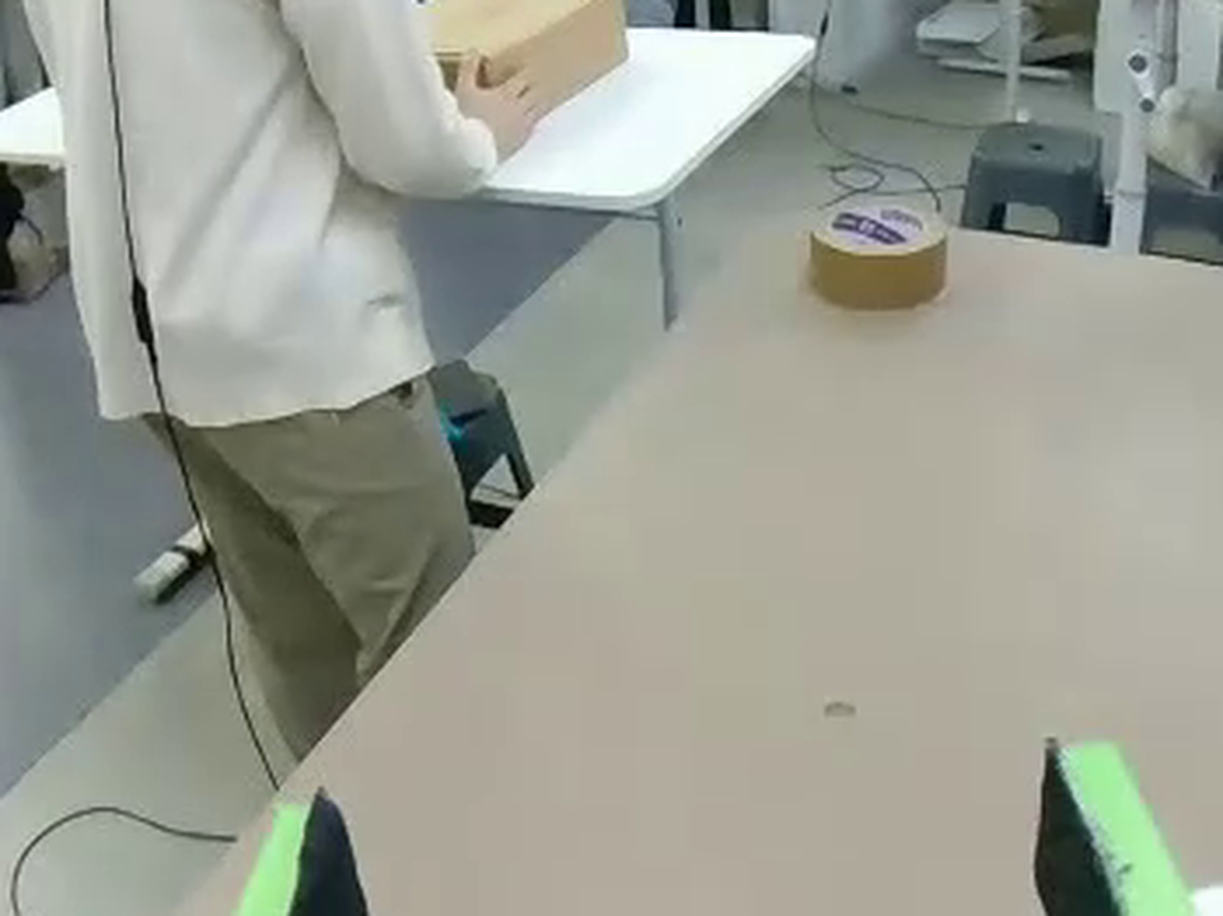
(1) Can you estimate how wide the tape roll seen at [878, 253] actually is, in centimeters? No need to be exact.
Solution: It measures about 11 centimeters.
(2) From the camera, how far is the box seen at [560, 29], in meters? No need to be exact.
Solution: Close to 1.42 meters.
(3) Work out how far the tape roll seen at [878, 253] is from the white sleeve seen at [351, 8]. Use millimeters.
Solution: About 453 millimeters apart.
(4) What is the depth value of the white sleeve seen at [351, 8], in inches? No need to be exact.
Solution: Approximately 37 inches.
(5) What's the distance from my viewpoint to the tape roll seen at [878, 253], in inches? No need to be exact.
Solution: It's roughly 37 inches from the lens.
